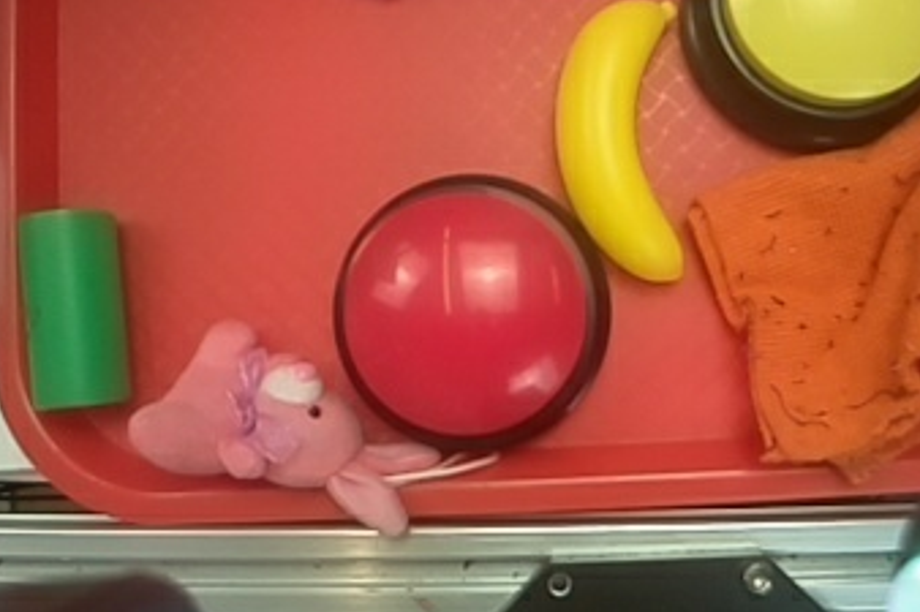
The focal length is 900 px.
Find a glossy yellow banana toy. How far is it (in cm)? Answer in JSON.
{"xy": [613, 44], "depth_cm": 27.8}
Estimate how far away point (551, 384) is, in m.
0.263
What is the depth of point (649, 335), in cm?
28.8
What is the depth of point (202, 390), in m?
0.275
